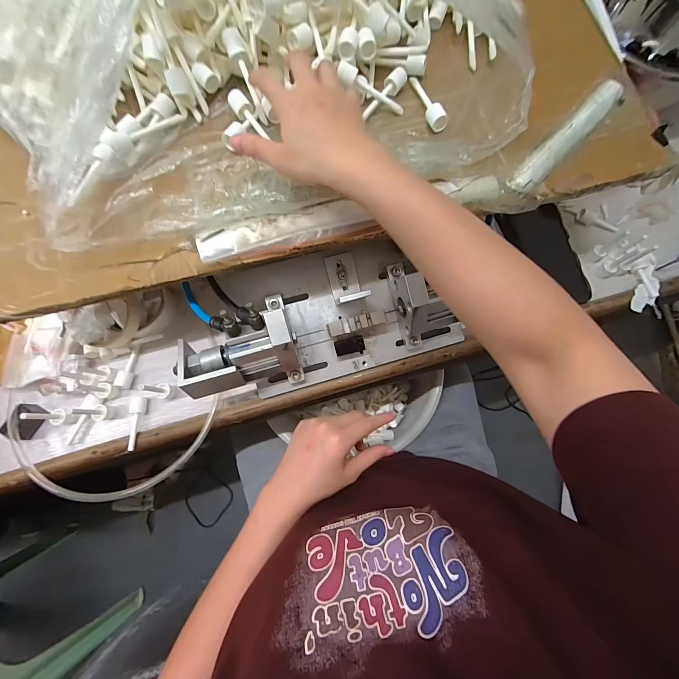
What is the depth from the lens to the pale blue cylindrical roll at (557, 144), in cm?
32.4
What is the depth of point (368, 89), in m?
0.332
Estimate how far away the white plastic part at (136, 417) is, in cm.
39.0
